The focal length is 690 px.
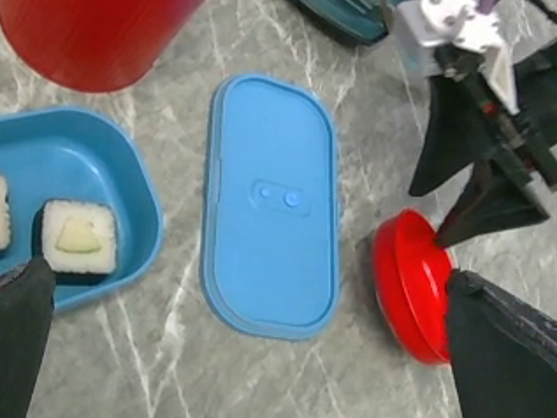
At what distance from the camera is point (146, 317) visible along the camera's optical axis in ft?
1.32

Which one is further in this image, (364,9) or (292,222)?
(364,9)

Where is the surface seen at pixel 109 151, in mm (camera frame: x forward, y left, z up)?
(396, 97, 33)

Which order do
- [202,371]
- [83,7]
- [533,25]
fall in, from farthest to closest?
[533,25] > [202,371] > [83,7]

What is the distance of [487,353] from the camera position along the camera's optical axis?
0.12m

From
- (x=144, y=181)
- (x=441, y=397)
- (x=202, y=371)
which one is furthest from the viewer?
(x=441, y=397)

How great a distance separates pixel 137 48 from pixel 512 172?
0.759ft

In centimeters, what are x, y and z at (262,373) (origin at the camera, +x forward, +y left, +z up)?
(43.2, 1.0, -10.3)

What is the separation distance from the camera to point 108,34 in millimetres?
373

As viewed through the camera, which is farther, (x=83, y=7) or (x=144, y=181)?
(x=144, y=181)

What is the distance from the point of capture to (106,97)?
435 millimetres

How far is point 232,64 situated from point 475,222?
0.670ft

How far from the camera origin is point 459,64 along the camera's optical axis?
0.37 meters

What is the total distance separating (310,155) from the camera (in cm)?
50.0

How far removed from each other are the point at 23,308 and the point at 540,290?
55.1 centimetres

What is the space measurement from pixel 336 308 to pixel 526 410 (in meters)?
0.38

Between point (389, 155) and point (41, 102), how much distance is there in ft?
0.90

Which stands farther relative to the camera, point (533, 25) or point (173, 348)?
point (533, 25)

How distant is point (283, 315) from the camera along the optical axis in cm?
44.7

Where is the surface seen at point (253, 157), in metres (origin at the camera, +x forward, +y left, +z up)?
(0.473, 0.017, 0.036)

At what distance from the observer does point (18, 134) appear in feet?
1.23

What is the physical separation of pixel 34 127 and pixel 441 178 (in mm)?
281

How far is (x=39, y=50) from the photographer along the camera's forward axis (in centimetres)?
39.7
